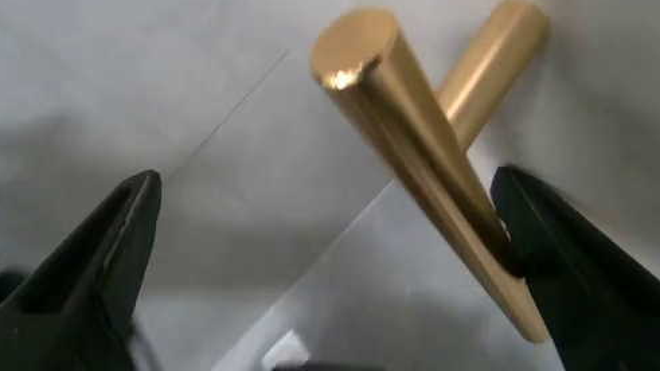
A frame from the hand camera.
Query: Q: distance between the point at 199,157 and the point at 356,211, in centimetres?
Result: Approximately 35.0 centimetres
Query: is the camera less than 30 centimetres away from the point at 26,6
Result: No
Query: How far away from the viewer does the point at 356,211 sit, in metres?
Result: Approximately 0.893 metres
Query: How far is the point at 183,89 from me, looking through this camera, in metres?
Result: Approximately 0.593 metres
